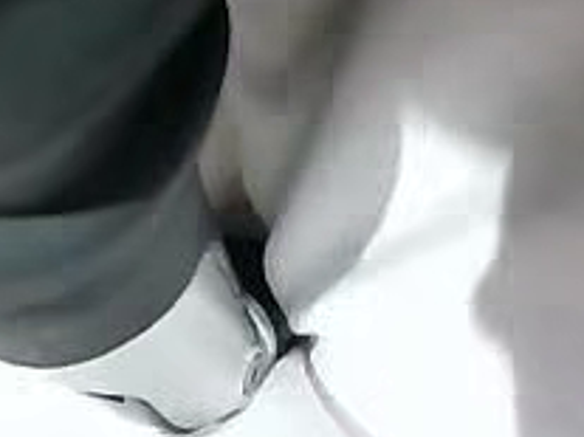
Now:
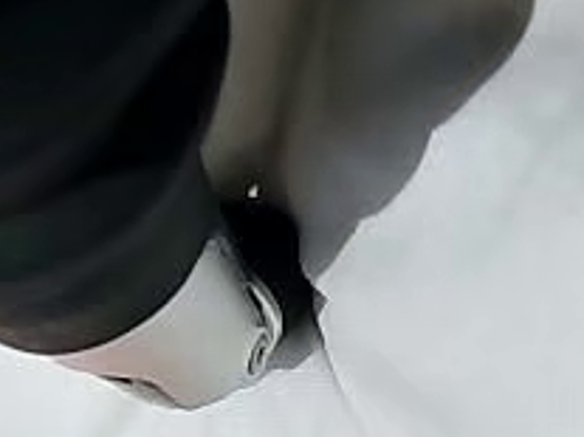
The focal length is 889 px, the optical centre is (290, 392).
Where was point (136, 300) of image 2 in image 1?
on the gripper
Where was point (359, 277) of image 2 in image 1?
moved
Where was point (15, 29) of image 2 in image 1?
on the gripper
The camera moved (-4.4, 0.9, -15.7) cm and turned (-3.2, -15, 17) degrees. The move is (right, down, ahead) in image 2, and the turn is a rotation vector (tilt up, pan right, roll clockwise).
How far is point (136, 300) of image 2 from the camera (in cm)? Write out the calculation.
Same point in image 1: it moves with the camera, so can't triangulate
Estimated depth ≈ 8.7 cm
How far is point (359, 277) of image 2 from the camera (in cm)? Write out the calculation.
Same point in image 1: it moved, so can't triangulate
Estimated depth ≈ 10.5 cm
